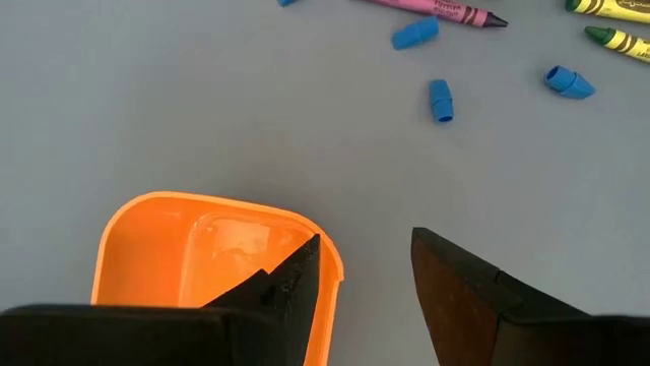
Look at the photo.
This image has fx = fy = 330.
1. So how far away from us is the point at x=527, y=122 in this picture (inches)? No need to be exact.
About 7in
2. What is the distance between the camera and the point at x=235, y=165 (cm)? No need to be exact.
About 20cm
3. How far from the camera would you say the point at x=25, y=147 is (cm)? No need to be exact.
About 20cm
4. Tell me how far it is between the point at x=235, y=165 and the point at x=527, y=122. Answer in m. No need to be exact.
About 0.17m
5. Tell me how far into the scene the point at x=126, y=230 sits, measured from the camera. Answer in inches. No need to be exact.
About 6in
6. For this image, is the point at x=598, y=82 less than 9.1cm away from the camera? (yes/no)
No
